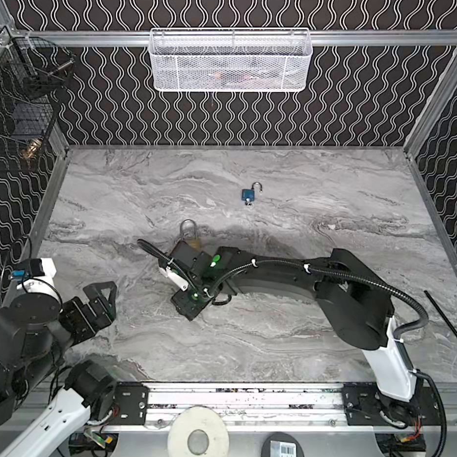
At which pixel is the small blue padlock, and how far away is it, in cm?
(247, 194), 109.0 cm
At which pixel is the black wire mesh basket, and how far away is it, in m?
(7, 124), 0.956 m
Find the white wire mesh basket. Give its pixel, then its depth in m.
(203, 62), 0.616 m
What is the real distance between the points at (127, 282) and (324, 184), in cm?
64.4
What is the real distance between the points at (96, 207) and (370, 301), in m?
0.807
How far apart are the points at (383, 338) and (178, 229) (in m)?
0.621
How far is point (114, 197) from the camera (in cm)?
110.8
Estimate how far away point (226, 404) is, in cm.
77.1
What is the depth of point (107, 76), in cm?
107.2
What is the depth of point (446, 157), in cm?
108.1
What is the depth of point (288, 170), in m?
1.169
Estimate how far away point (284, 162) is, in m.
1.195
